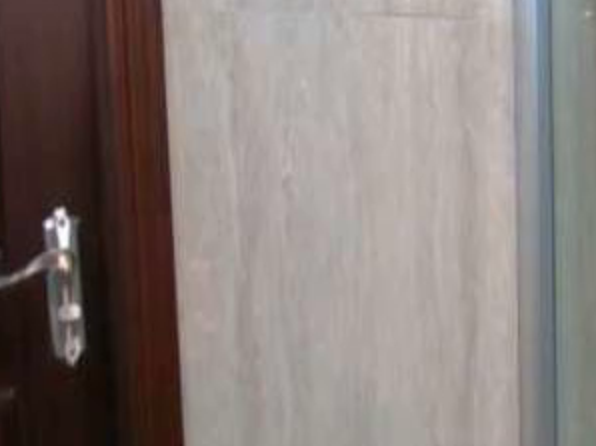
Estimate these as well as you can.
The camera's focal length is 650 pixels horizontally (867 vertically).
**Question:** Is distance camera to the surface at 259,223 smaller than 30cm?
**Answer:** Nope.

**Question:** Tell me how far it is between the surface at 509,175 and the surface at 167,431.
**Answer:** 55.5cm.

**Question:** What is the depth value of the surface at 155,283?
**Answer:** 77.8cm.

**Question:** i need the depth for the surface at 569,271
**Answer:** 94.6cm.

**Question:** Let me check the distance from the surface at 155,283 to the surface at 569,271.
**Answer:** 58.4cm.

